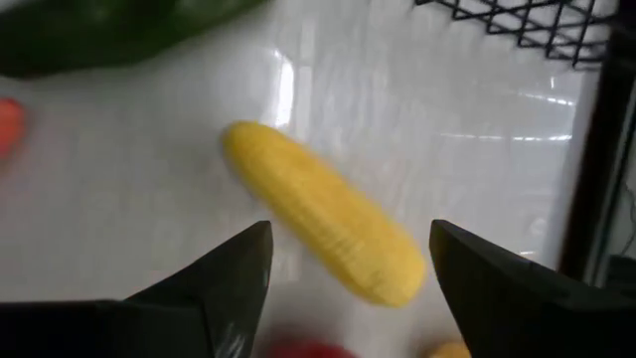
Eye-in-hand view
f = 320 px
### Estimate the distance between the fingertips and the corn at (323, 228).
About 2.1 inches.

